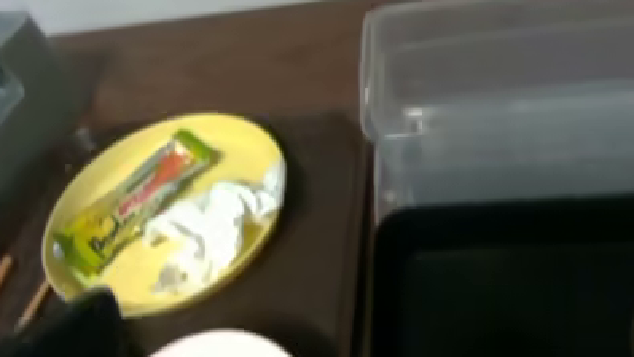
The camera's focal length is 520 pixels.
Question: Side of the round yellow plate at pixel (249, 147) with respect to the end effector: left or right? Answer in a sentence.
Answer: With the gripper as reference, the round yellow plate at pixel (249, 147) sits to the left.

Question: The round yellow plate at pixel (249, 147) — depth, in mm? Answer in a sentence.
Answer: In this image, the depth of the round yellow plate at pixel (249, 147) is roughly 423 millimetres.

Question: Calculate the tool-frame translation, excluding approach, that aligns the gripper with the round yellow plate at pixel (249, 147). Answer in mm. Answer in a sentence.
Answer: The in-plane displacement from the gripper axis to the round yellow plate at pixel (249, 147) amounts to 98 millimetres left and 108 millimetres down.

